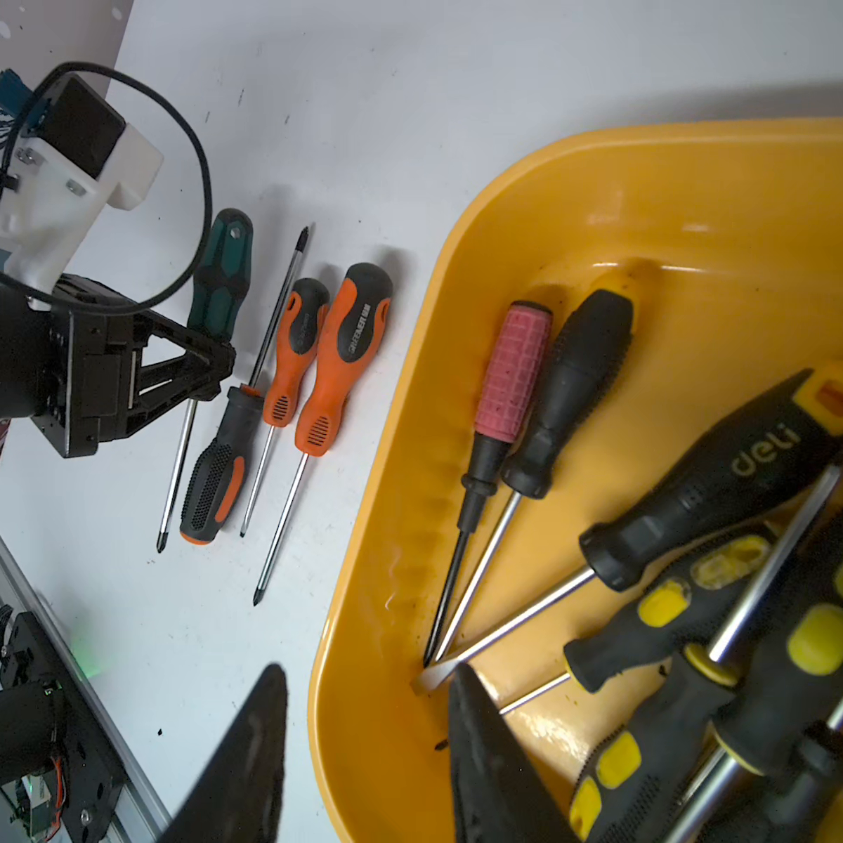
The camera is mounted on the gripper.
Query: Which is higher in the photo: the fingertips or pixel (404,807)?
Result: The fingertips.
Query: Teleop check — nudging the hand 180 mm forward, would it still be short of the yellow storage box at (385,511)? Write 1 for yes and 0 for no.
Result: 0
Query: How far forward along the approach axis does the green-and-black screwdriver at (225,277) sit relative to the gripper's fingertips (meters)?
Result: 0.212 m.
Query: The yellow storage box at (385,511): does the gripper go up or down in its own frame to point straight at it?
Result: Down.
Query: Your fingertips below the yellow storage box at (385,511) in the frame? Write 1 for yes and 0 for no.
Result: 1.
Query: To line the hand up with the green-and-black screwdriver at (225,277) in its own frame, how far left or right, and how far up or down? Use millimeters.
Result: Left 79 mm and up 34 mm.
